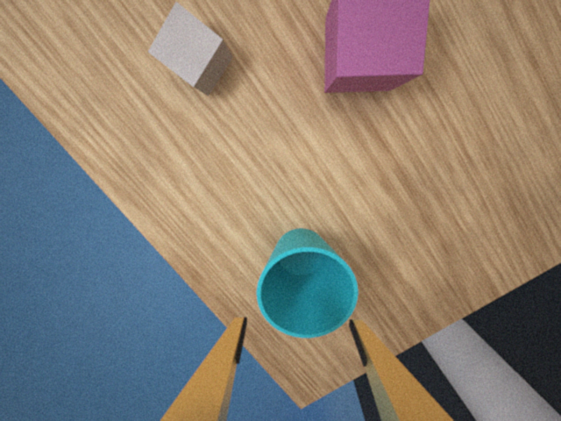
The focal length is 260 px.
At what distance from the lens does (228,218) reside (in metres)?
0.257

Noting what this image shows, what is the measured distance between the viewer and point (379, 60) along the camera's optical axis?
17.1 cm

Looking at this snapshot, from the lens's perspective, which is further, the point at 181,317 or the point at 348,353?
the point at 181,317

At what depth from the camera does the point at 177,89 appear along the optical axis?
0.229 m

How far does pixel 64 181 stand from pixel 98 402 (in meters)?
1.099

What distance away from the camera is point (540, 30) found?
0.214 meters

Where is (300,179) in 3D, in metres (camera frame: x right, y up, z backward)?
(0.018, 0.029, -0.246)

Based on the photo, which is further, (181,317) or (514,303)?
(181,317)

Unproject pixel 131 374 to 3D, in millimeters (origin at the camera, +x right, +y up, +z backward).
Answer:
(-716, -783, -1267)

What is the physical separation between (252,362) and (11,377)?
1174mm

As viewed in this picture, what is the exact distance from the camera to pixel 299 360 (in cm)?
29.5

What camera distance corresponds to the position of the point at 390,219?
25.5 cm

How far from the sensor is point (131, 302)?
1.172 metres

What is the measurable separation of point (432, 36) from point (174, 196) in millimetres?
262

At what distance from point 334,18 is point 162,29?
4.67 inches

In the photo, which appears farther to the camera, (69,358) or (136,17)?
(69,358)

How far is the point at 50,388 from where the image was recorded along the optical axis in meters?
1.296
